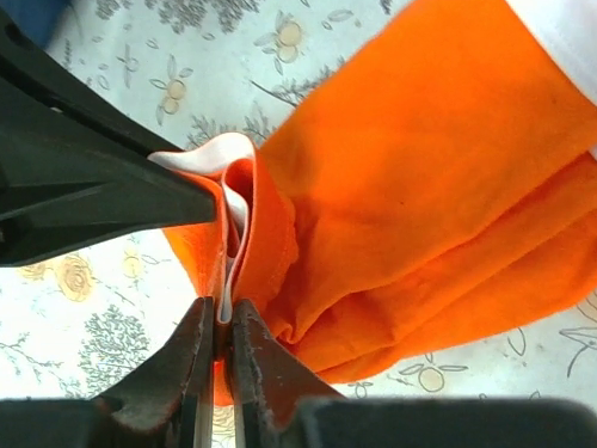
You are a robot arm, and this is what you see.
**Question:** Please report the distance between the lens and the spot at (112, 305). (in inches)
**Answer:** 10.3 in.

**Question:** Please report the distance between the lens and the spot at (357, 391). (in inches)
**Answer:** 8.3 in.

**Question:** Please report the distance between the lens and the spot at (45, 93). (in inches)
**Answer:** 5.6 in.

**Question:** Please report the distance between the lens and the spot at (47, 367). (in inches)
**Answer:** 11.2 in.

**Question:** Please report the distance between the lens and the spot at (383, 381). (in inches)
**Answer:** 8.2 in.

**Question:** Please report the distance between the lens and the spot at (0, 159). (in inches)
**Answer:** 5.6 in.

